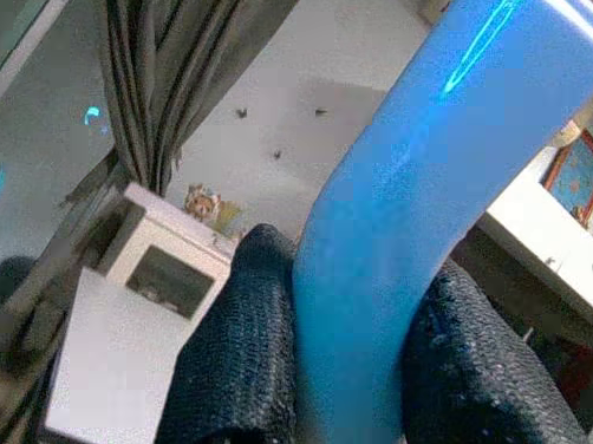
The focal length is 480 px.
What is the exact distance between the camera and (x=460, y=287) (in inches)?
2.82

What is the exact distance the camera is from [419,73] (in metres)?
0.07

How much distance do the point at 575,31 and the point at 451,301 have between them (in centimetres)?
4.1

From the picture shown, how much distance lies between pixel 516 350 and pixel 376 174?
30mm

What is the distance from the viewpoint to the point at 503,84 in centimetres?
6.7

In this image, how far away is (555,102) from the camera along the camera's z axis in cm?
6.9

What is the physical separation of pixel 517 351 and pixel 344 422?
2.8 centimetres

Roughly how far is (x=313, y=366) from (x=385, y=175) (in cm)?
3.0

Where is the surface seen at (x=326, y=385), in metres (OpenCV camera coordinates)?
(0.005, 0.025, 0.073)

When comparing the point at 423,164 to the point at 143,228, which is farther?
the point at 143,228

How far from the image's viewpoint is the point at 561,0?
65mm

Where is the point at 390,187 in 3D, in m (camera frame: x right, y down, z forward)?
(0.013, -0.005, 0.068)

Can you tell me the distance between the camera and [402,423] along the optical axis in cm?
7.2

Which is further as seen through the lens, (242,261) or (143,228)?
(143,228)

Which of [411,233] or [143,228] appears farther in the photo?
[143,228]

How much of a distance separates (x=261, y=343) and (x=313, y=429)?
0.02 meters

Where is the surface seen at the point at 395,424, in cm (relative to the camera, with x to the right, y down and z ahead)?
(1.5, 3.2, 7.5)

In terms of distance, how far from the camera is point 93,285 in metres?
0.86

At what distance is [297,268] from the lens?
7.5 centimetres

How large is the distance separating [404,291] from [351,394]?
0.02m

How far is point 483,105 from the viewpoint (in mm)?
67
